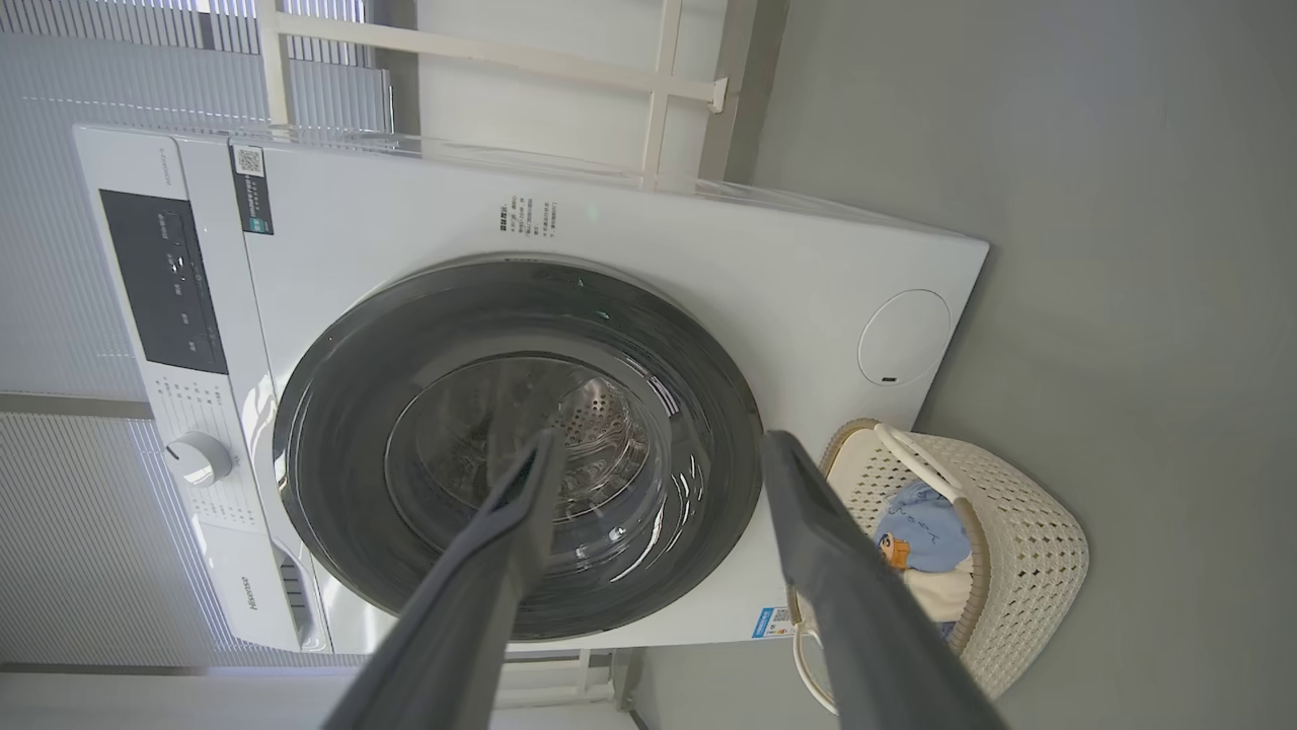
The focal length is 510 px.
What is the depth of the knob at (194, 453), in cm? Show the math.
Actual size ~ 5.4 cm
Endpoints: (183, 435), (213, 483)
Apparent size = sqrt((213 - 183)**2 + (483 - 435)**2) = 57 px
Depth = focal length * actual size / apparent size = 510 * 5.4 / 57 = 48.3 cm
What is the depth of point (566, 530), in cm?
59.9
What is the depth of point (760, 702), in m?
0.950
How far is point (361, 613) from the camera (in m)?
0.582
